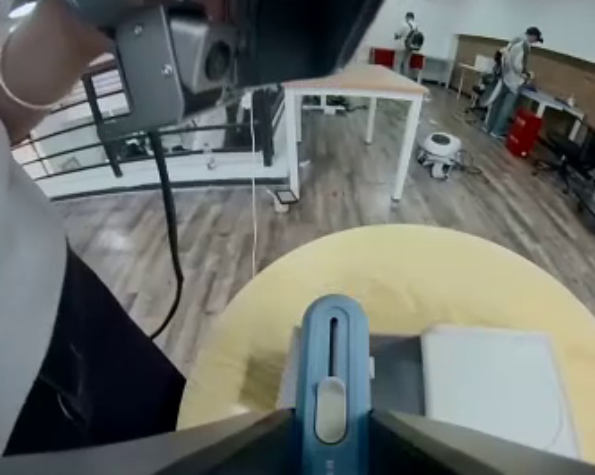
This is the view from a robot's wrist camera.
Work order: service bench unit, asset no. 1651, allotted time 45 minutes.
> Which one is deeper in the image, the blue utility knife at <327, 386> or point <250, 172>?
point <250, 172>
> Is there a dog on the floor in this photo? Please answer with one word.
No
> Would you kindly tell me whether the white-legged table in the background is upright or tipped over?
It is upright.
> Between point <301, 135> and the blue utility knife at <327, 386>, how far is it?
9.5 feet
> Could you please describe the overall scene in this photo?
The photo looks down over a round yellow surface, with a blue tool with a pale slider held in front of it and a white object to the right. Beyond it is a room with a grey wood-look floor, a white-legged table and a railing on the left. Two people are standing in the background.
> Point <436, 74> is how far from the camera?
16.8 feet
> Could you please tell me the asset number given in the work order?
1651
